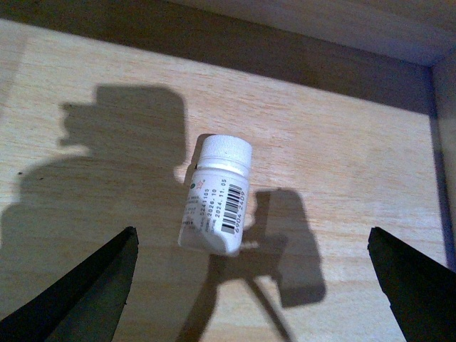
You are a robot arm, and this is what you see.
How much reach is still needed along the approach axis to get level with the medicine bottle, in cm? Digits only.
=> 3.1
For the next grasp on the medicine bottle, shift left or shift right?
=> left
